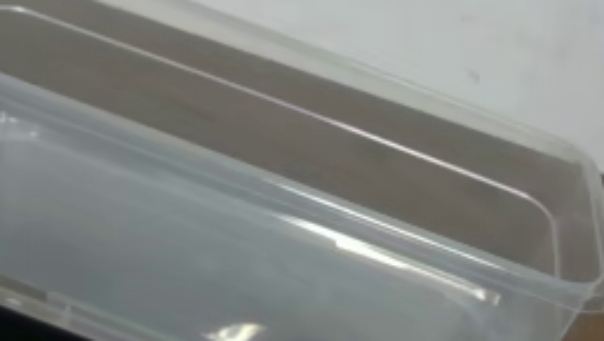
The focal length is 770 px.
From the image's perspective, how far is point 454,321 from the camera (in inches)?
11.73

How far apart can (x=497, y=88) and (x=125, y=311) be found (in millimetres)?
369

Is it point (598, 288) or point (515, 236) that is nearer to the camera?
point (598, 288)

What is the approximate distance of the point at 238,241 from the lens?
0.306m

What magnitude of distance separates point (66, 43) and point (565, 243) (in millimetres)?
273

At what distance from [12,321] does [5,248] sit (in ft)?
0.274

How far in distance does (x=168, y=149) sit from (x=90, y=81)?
15.6 cm

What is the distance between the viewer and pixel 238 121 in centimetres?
41.5

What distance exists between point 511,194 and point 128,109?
0.209 metres

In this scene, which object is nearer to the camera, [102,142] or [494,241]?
[102,142]

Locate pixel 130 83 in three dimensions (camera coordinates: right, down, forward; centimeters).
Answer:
(-9.1, -4.6, 41.8)

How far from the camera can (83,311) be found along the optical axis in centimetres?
33.8

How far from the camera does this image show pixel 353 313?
1.016ft

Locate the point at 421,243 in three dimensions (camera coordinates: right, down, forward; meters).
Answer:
(0.044, 0.027, 0.274)

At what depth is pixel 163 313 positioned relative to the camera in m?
0.332

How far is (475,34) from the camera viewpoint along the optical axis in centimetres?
57.9

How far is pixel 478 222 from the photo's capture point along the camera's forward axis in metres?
0.398

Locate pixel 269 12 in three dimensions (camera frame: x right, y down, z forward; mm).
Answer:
(-25, -122, 606)

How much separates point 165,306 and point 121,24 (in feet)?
0.520

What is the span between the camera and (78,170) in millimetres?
318

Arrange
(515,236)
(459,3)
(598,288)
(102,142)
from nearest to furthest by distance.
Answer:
(598,288), (102,142), (515,236), (459,3)

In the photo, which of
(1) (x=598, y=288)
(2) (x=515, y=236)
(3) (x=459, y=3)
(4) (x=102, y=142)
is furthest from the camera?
(3) (x=459, y=3)
